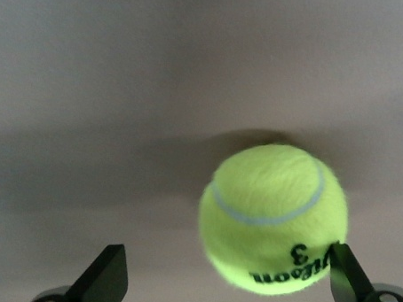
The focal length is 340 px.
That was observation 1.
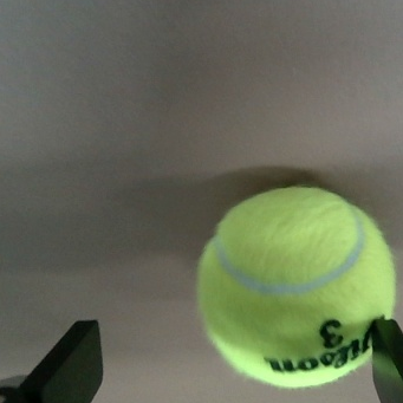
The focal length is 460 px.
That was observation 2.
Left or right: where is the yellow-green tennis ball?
right
